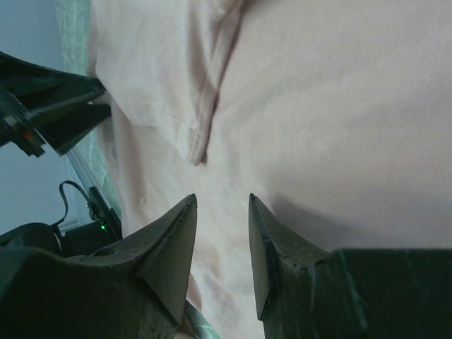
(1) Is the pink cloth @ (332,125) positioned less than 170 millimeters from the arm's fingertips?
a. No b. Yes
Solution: b
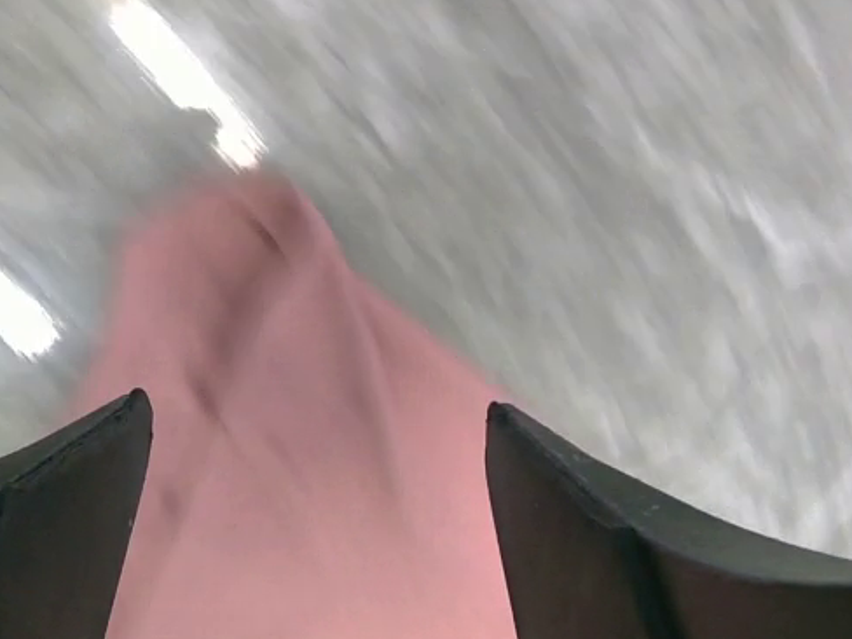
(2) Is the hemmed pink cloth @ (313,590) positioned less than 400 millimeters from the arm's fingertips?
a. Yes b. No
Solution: a
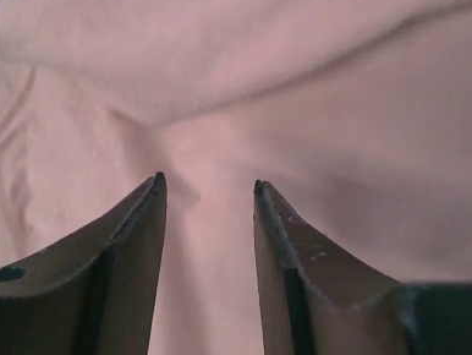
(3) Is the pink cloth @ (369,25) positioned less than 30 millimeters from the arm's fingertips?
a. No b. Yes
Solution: a
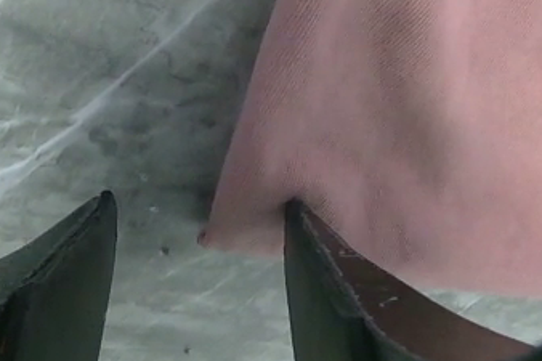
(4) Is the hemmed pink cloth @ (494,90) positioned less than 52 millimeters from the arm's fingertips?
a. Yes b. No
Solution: b
